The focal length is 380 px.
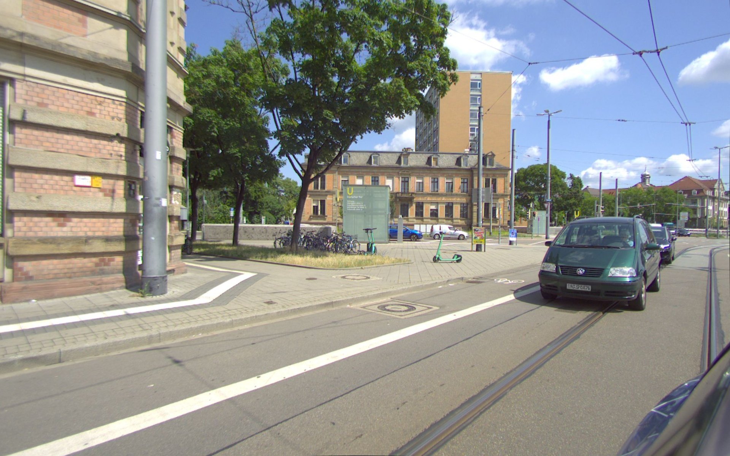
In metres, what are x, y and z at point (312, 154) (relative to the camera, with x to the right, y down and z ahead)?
(-2.05, -2.85, 16.23)

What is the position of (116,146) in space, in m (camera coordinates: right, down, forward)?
(-4.46, -1.35, 6.92)

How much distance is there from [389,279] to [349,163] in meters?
56.8

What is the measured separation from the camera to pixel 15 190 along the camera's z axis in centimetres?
592

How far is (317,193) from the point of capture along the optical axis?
6404 centimetres

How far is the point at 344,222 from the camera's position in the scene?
27.9m

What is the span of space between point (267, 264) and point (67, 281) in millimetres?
6631

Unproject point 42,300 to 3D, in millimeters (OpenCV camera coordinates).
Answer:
(-5032, 1169, 5967)

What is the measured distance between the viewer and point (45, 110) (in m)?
6.14

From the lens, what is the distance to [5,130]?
5918 mm

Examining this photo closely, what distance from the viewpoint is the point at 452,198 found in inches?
2569

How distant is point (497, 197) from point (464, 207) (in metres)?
5.68

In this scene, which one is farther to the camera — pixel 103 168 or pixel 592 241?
pixel 592 241

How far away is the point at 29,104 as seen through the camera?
6.02 meters

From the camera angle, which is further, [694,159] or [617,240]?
[694,159]

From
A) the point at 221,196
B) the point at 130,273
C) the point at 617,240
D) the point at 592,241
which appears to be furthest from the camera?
the point at 221,196

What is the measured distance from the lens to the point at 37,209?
6.06m

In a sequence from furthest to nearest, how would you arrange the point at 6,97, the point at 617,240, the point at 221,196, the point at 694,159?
the point at 221,196, the point at 694,159, the point at 617,240, the point at 6,97

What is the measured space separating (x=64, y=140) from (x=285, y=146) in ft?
26.7

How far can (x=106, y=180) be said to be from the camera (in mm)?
6801

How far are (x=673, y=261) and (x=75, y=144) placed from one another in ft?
69.0

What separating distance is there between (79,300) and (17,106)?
3053 millimetres

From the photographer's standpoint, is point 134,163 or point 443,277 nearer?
point 134,163
